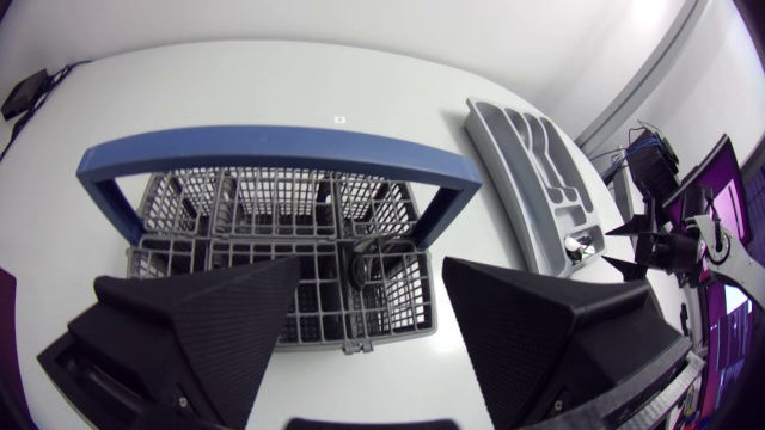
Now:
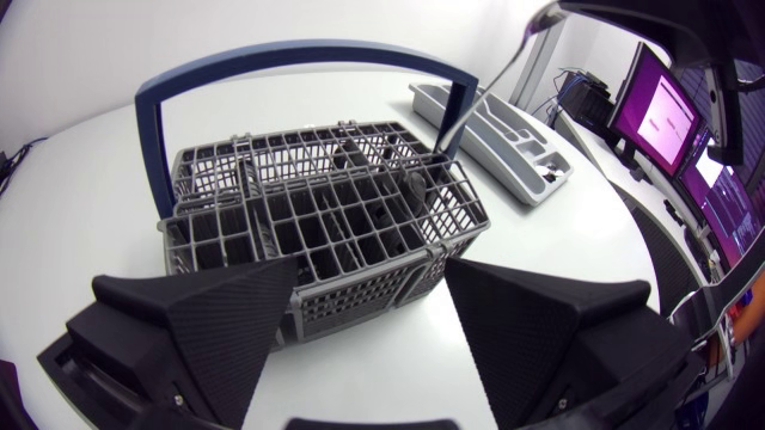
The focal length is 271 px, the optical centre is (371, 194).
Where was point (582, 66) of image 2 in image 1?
[661, 127]
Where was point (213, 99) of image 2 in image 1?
[256, 59]
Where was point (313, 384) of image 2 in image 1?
hidden
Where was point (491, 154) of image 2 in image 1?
[521, 214]
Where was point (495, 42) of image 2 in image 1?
[582, 72]
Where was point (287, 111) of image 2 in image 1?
[325, 93]
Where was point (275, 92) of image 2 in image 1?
[322, 66]
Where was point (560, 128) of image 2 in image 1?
[616, 183]
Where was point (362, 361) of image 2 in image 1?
[286, 383]
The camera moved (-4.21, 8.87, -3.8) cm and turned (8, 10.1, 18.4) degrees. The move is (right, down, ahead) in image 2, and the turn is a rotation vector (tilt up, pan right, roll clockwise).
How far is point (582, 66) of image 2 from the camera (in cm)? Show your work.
Match in image 1: (661, 127)
Lens distortion: too large to triangulate
Depth: about 138.9 cm
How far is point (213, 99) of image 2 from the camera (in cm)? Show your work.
Match in image 1: (256, 59)
Lens distortion: too large to triangulate
Depth: about 47.0 cm
